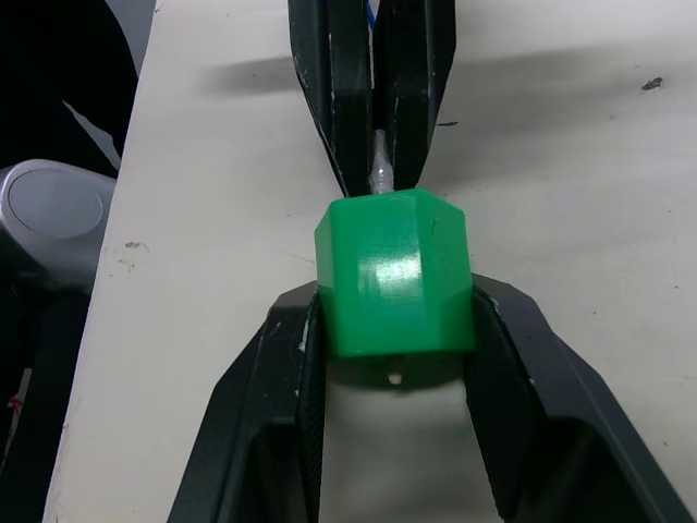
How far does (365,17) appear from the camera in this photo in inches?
3.38

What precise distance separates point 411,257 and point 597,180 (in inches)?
2.47

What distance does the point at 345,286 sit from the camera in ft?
0.262

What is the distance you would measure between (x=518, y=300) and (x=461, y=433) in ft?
0.098

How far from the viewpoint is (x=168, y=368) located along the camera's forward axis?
99 mm

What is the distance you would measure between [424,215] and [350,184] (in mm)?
19

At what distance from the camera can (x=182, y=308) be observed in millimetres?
106

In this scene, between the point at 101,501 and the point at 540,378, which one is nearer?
the point at 540,378

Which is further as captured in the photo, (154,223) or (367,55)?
(154,223)

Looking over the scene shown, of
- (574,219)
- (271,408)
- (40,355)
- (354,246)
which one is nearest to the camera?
(271,408)

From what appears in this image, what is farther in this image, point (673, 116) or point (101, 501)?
point (673, 116)

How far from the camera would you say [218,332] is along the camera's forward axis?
0.335ft

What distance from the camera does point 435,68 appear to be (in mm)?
86

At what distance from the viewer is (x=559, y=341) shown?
0.067 meters

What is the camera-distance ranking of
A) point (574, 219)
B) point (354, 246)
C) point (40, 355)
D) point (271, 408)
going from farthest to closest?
point (40, 355), point (574, 219), point (354, 246), point (271, 408)

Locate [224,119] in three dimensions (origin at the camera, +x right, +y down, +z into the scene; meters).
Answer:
(-0.039, -0.044, 0.135)

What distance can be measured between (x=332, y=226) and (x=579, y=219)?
62 millimetres

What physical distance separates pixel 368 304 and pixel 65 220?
0.288m

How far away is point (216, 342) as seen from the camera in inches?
3.97

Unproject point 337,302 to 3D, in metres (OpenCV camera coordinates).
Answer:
(-0.002, 0.008, 0.080)

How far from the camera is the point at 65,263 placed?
0.945 ft

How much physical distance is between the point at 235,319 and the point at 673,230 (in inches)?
4.17

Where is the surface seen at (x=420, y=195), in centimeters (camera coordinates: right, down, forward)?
(1.4, -1.2, 8.4)
